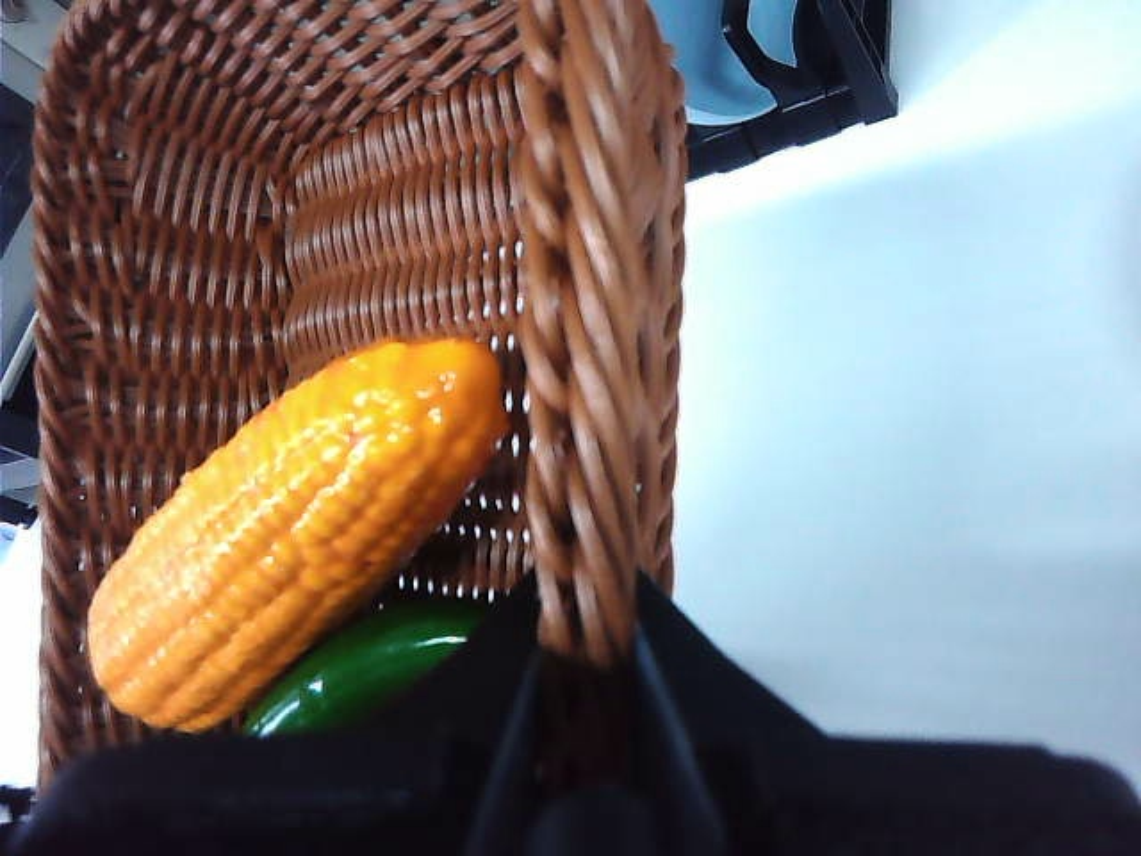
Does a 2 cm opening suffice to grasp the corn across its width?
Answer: no
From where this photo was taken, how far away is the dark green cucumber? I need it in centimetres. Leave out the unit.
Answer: 16.0
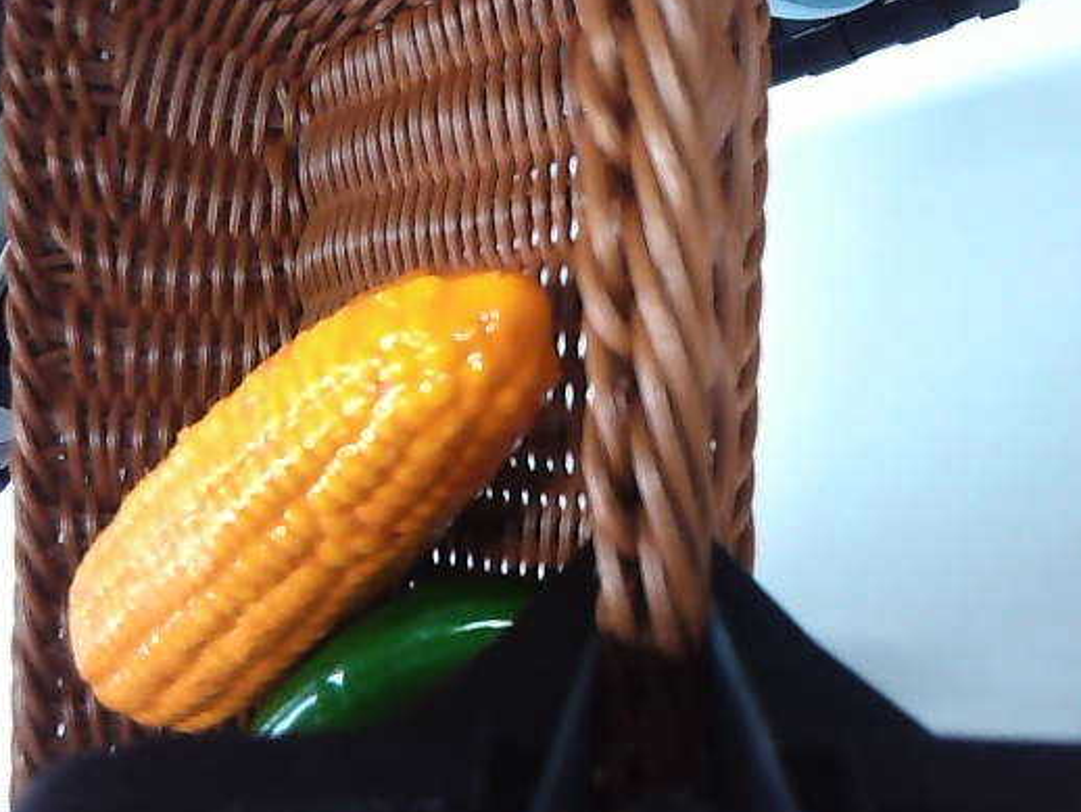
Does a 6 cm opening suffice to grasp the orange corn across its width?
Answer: yes
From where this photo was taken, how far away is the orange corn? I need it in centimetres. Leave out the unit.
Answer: 15.5
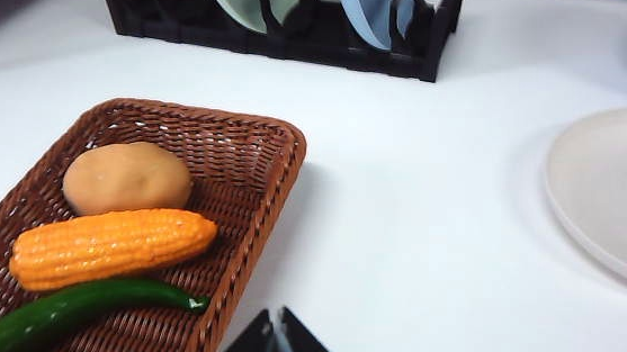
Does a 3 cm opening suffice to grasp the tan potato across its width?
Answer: no
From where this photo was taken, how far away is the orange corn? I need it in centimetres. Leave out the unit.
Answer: 34.1
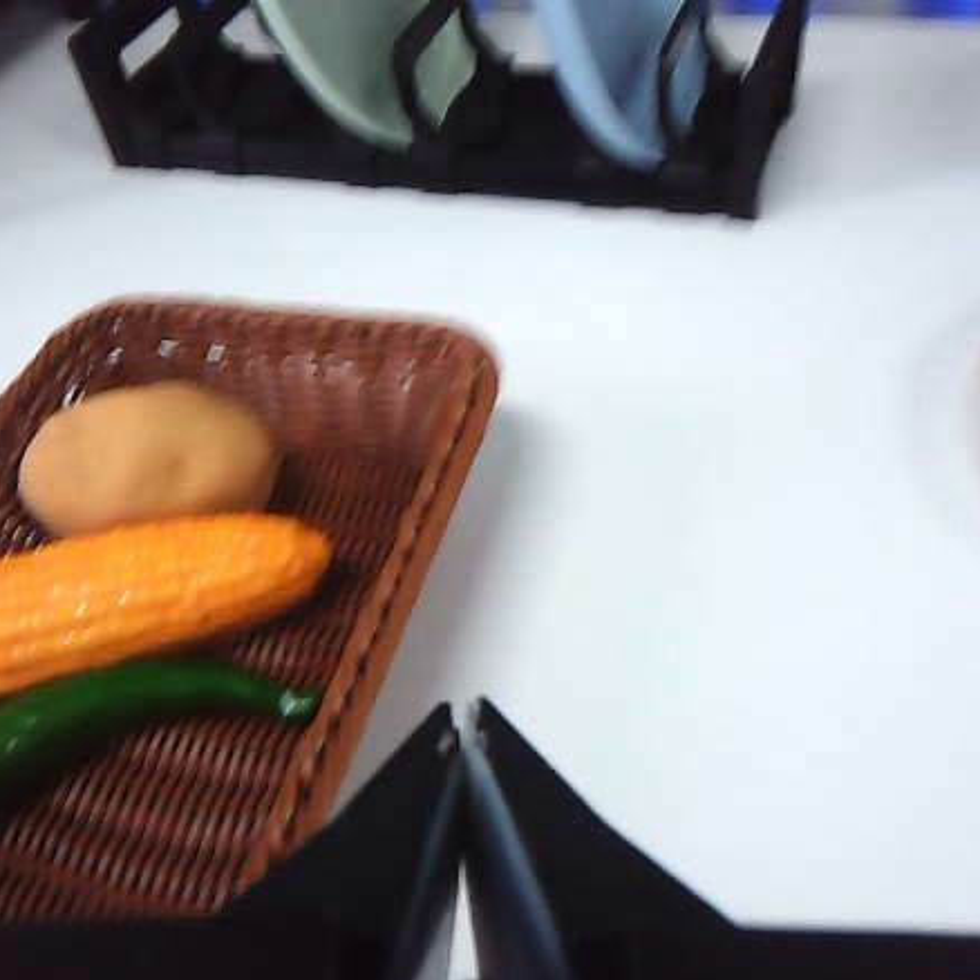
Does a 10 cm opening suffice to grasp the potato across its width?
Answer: yes
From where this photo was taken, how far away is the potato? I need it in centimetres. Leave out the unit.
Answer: 35.9
